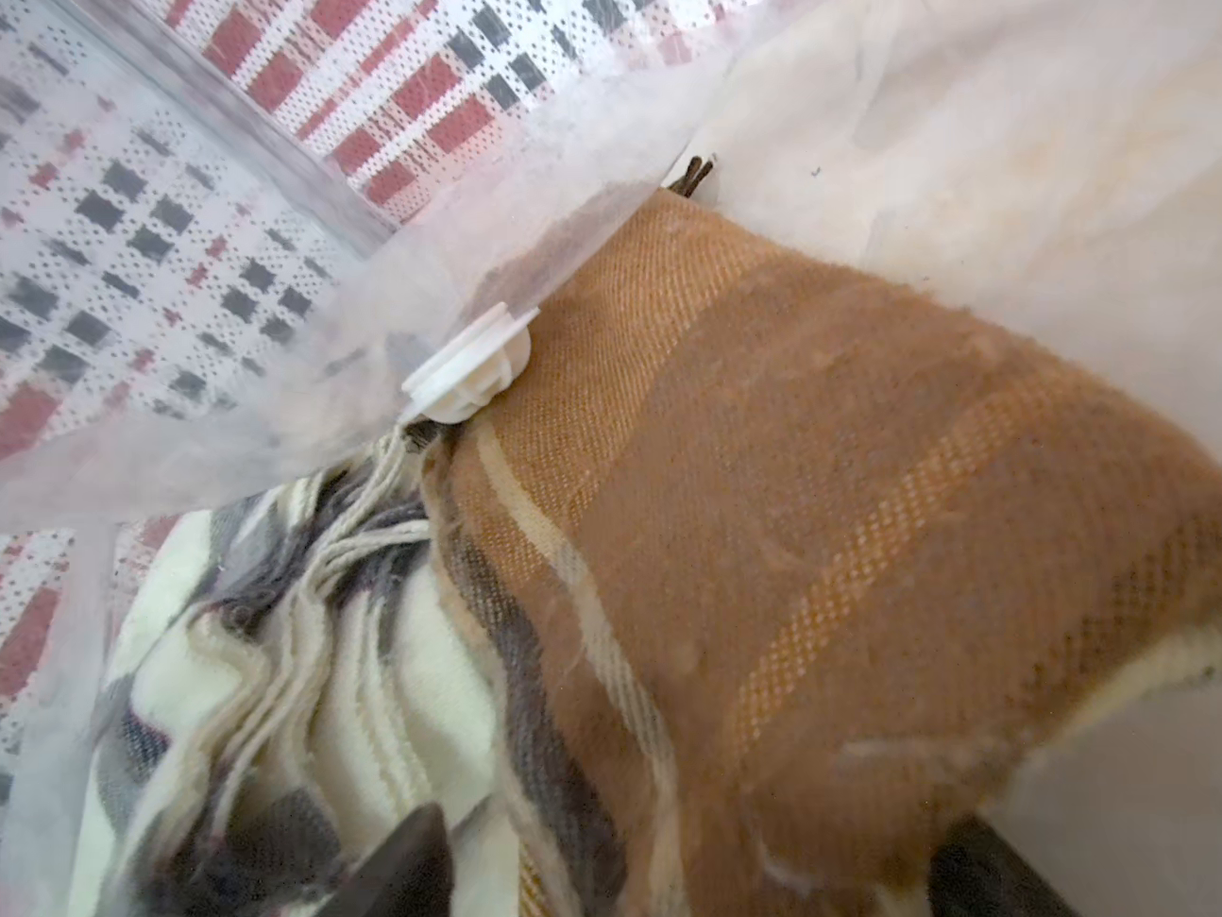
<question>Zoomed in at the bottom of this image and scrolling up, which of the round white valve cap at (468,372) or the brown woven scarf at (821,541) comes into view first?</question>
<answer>the brown woven scarf</answer>
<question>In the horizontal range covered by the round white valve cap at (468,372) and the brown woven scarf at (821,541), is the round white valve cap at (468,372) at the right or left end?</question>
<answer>left</answer>
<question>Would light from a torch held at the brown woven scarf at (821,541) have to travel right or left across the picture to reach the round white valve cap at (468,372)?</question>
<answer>left</answer>
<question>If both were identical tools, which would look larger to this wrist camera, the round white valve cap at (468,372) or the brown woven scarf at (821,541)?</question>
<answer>the brown woven scarf</answer>
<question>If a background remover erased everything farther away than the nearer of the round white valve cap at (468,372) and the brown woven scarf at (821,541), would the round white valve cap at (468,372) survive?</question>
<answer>no</answer>
